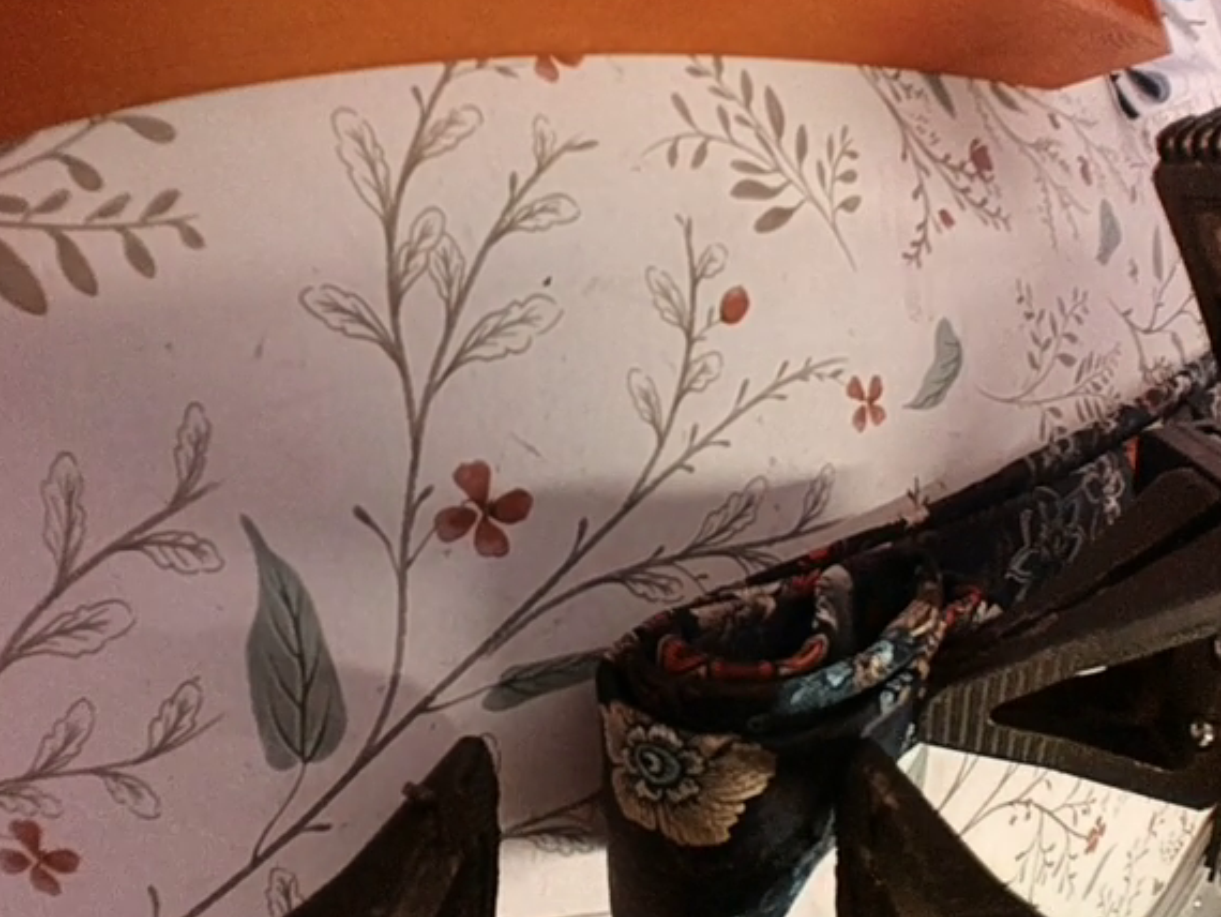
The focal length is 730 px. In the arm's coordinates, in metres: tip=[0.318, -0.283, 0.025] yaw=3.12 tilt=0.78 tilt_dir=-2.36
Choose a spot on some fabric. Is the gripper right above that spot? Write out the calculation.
Fabric: pixel (742, 693)
Spot straight below the gripper: (667, 773)
Offset right in the picture ≈ 0.001 m
Offset up in the picture ≈ 0.016 m
Picture right, in the arm's axes = (cos(yaw), sin(yaw)) = (cos(3.12), sin(3.12)) = (-1.000, 0.022)
Picture up, in the arm's axes = (-sin(yaw), cos(yaw)) = (-0.022, -1.000)
Move = offset right × picture right + offset up × picture up = 0.001 × (-1.000, 0.022) + 0.016 × (-0.022, -1.000) = (-0.001, -0.016) m
Target = tip + move = (0.318, -0.283) + (-0.001, -0.016) = (0.317, -0.299) m
Distance to move = √((-0.001)² + (-0.016)²) = 0.016 m
Lined up (within 0.02 m)? 0.016 < 0.02, so yes
